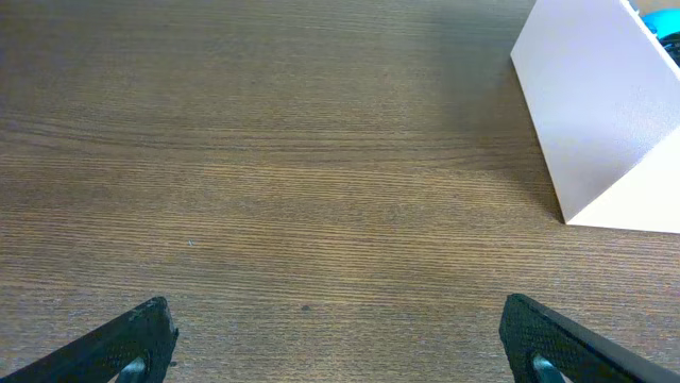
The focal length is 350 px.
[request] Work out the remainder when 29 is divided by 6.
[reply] The remainder is 5.
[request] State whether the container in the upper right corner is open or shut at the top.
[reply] The container is open at the top.
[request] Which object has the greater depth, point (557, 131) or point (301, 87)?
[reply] point (301, 87)
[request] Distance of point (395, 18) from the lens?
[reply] approximately 14.3 inches
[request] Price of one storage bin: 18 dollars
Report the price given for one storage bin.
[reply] One storage bin costs 18 dollars.
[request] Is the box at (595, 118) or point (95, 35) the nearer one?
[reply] the box at (595, 118)
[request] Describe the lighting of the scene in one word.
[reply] Bright
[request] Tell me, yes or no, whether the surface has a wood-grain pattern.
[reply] Yes, the surface has a wood-grain pattern.
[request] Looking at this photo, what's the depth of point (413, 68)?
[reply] approximately 12.5 inches
